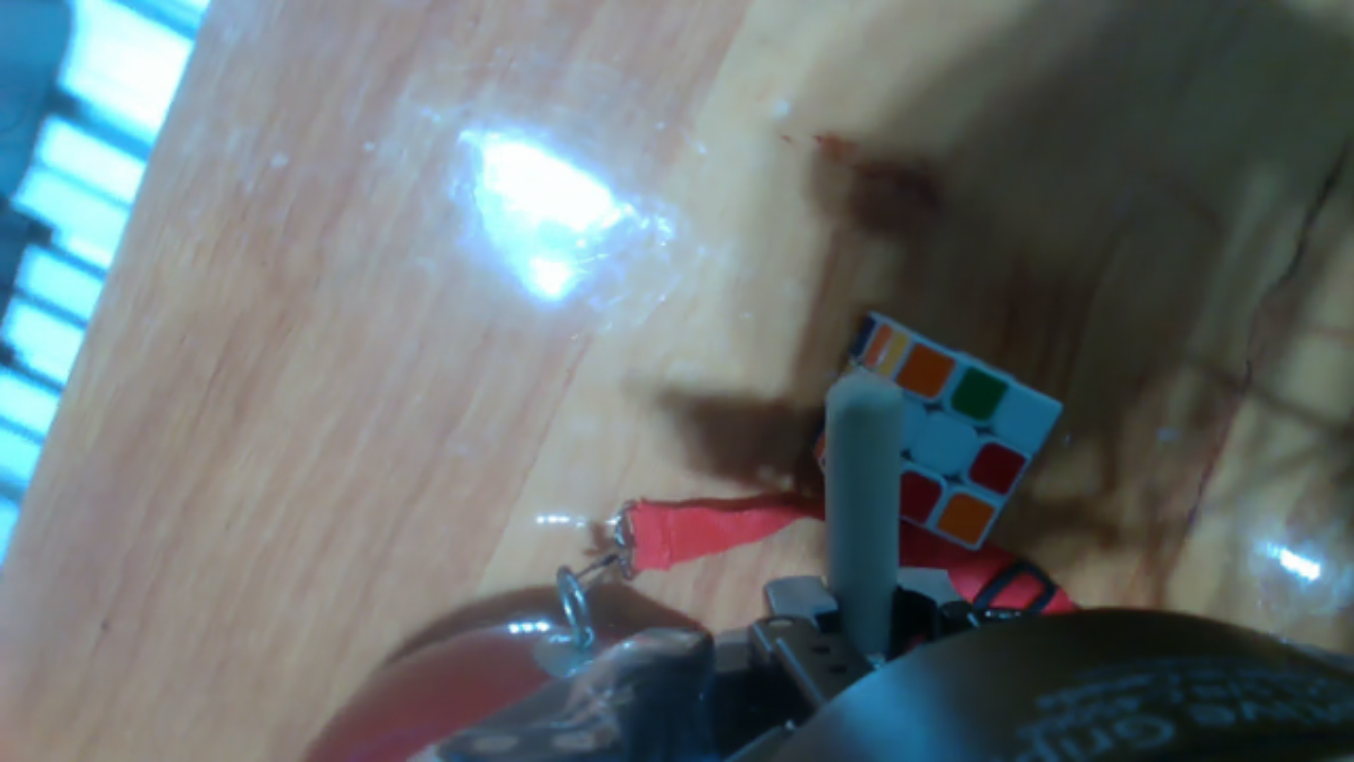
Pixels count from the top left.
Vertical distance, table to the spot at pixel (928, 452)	57 millimetres
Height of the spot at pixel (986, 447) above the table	57 millimetres
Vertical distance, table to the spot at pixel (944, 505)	57 millimetres
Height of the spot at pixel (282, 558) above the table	0 millimetres
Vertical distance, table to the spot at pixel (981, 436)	56 millimetres
